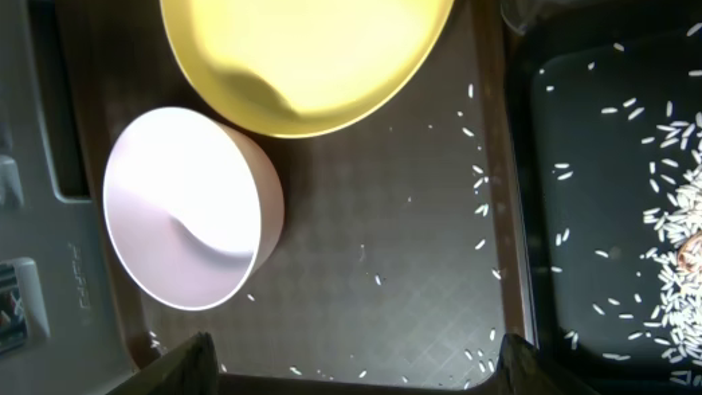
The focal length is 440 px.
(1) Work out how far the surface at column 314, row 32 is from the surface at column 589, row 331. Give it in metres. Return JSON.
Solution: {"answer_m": 0.220}
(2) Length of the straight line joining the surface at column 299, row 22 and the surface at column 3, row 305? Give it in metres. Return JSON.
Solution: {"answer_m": 0.265}
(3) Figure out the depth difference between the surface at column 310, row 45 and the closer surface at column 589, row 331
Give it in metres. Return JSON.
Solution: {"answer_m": 0.038}
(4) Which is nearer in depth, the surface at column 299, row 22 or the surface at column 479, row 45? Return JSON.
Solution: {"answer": "surface at column 479, row 45"}
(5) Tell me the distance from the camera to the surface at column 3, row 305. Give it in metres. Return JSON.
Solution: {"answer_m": 0.282}
